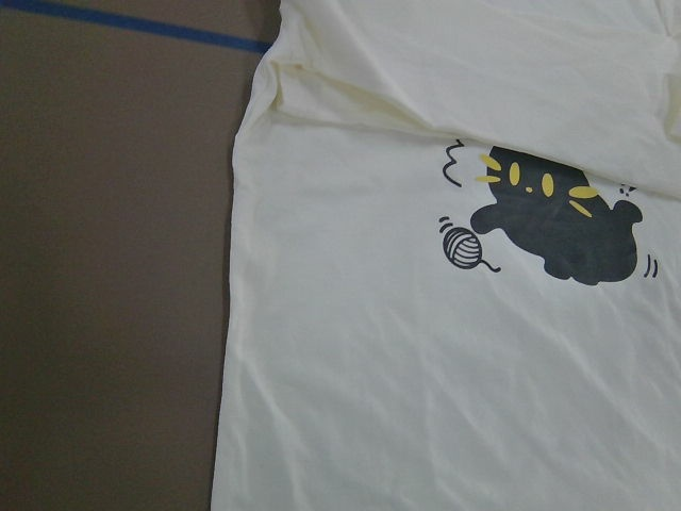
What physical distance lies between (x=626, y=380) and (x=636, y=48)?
1.039 ft

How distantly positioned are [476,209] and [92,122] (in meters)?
0.26

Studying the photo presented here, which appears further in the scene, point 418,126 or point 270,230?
point 418,126

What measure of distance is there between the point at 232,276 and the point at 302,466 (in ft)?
0.37

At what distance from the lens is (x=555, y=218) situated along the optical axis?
1.241 ft

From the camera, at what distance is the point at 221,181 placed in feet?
0.99

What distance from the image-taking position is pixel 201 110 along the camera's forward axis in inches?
12.23

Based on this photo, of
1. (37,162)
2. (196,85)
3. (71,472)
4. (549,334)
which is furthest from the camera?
(549,334)

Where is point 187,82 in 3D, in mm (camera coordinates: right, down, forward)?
(-97, -111, 313)

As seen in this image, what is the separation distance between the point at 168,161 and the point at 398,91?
0.530 ft

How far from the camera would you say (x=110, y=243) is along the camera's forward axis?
272 millimetres

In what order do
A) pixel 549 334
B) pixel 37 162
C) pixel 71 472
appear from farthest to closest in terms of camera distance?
1. pixel 549 334
2. pixel 37 162
3. pixel 71 472

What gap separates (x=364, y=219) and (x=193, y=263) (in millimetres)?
112

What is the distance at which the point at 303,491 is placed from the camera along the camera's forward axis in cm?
26.7

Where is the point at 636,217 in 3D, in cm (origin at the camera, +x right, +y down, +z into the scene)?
(24.3, -3.3, 40.5)

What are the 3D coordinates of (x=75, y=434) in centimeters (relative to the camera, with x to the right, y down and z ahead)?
(-13.0, 8.6, 24.2)

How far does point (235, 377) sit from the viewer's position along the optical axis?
272mm

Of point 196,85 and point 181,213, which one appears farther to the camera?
point 196,85

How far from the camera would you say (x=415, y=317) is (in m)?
0.32

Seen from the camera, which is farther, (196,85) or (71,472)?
(196,85)

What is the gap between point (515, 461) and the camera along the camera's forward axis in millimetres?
312

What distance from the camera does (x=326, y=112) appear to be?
336 millimetres

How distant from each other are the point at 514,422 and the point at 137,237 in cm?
25.8
